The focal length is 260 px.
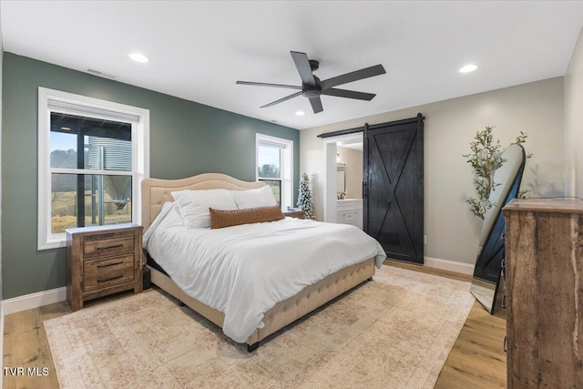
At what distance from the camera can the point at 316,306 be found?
245 centimetres

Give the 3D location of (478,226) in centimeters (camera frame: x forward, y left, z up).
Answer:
(364, -264, -45)

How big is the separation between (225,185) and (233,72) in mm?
1848

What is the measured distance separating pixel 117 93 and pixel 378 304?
13.0ft

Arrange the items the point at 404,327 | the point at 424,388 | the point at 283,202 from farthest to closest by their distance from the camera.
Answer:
the point at 283,202, the point at 404,327, the point at 424,388

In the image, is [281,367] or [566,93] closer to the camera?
[281,367]

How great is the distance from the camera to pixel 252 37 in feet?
7.52

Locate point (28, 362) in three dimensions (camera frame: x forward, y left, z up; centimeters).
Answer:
(180, 183, -117)

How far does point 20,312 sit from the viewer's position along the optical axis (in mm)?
2531

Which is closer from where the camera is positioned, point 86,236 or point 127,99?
point 86,236

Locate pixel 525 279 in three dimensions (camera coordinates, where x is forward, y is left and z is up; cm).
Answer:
(122, -110, -40)

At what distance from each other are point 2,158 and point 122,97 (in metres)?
1.34

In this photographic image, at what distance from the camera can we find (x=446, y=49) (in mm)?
2477

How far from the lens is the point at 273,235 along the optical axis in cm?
263

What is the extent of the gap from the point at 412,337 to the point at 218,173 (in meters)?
3.46

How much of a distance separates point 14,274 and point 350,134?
4.95 meters

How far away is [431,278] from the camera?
11.5 feet

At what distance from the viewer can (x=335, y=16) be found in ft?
6.56

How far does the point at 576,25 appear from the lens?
2102 millimetres

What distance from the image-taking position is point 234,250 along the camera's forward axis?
6.76ft

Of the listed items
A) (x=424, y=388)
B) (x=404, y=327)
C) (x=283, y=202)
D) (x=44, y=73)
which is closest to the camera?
(x=424, y=388)

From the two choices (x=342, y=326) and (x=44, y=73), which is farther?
(x=44, y=73)

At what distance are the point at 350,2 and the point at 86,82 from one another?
3.03 m
